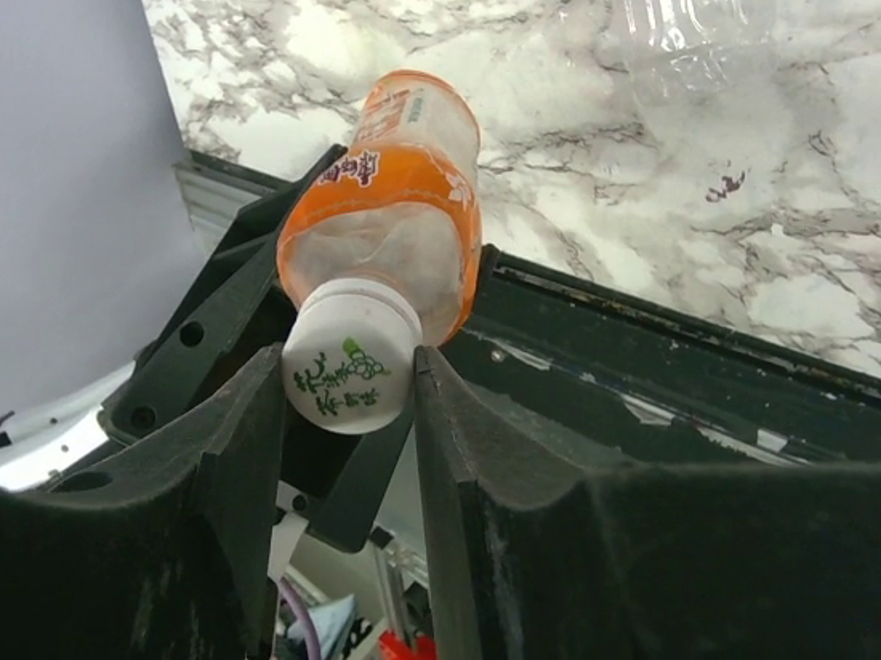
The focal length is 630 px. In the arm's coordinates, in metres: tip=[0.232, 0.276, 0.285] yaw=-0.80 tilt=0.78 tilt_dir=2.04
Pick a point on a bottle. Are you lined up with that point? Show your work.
Bottle: at (378, 244)
Going straight down, the gripper lands at: (751, 65)
Gap right in the picture ≈ -0.018 m
Gap up in the picture ≈ 0.012 m (measured parallel to the ground, though from here the point appears below the landing spot)
Picture right, in the arm's axes = (cos(yaw), sin(yaw)) = (cos(-0.80), sin(-0.80)) = (0.697, -0.717)
Picture up, in the arm's axes = (-sin(yaw), cos(yaw)) = (0.717, 0.697)
Move = gap right × picture right + gap up × picture up = -0.018 × (0.697, -0.717) + 0.012 × (0.717, 0.697) = (-0.004, 0.021) m
New position = tip + move = (0.232, 0.276) + (-0.004, 0.021) = (0.228, 0.297) m
Distance to move = √((-0.004)² + 0.021²) = 0.021 m
Lined up (within 0.02 m)? 0.021 ≥ 0.02, so no
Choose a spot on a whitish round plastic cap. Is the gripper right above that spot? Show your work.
Whitish round plastic cap: at (349, 348)
Going straight down, the gripper lands at: (751, 65)
Gap right in the picture ≈ 0.005 m (measured parallel to the ground, though from here the point appears left of the landing spot)
Gap up in the picture ≈ 0.013 m (measured parallel to the ground, though from here the point appears below the landing spot)
Picture right, in the arm's axes = (cos(yaw), sin(yaw)) = (cos(-0.80), sin(-0.80)) = (0.697, -0.717)
Picture up, in the arm's axes = (-sin(yaw), cos(yaw)) = (0.717, 0.697)
Move = gap right × picture right + gap up × picture up = 0.005 × (0.697, -0.717) + 0.013 × (0.717, 0.697) = (0.013, 0.005) m
New position = tip + move = (0.232, 0.276) + (0.013, 0.005) = (0.245, 0.281) m
Distance to move = √(0.013² + 0.005²) = 0.014 m
Lined up (within 0.02 m)? 0.014 < 0.02, so yes
